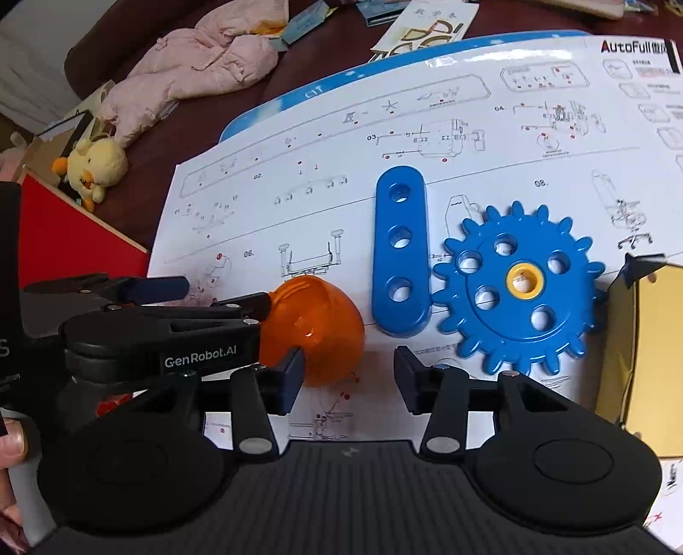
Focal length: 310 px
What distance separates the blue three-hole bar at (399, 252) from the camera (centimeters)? 21.8
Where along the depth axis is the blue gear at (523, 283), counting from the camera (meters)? 0.189
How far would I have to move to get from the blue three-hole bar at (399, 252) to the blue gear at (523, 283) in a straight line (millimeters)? 88
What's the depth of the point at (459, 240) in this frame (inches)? 8.9
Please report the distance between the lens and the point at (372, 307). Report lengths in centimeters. 21.1
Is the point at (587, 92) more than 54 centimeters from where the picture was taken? no
